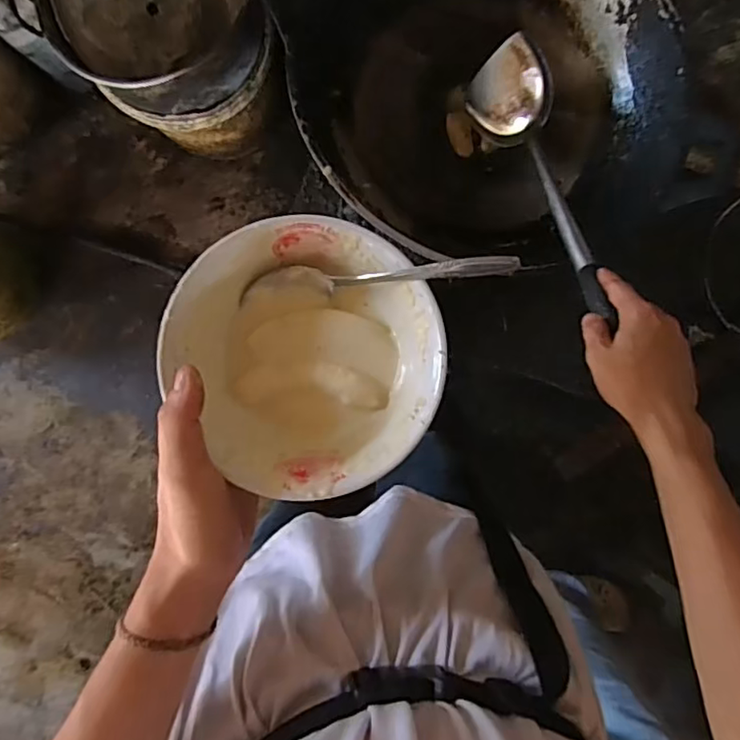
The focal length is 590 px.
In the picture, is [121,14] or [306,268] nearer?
[306,268]

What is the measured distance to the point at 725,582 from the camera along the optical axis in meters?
0.371

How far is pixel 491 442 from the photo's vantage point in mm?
1663

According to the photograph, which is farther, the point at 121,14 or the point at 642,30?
the point at 121,14

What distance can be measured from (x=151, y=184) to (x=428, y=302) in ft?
4.386

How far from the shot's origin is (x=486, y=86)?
71.3 centimetres

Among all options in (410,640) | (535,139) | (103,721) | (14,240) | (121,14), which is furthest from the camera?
(14,240)

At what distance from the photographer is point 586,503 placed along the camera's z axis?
1.540 metres

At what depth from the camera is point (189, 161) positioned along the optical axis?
147.8 cm

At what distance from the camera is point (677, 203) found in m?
0.637

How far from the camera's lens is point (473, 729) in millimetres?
315

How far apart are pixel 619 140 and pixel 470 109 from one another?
0.194 meters

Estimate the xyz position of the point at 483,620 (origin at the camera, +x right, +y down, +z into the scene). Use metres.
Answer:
(0.075, 0.162, 0.396)

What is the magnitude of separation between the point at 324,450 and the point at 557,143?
1.981 feet

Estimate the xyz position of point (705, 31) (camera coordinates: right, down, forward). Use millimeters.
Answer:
(629, -635, 1028)

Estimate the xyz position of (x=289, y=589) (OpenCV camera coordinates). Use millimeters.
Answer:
(-55, 153, 433)

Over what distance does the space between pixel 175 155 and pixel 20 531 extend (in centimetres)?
95.8

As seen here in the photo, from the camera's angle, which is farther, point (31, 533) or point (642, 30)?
point (31, 533)

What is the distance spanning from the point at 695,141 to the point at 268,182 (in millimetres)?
1064

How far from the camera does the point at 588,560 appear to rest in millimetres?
1543

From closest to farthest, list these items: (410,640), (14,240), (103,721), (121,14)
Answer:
(103,721) < (410,640) < (121,14) < (14,240)

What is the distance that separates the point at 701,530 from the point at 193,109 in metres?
1.025

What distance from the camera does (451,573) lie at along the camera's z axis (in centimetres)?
43.2
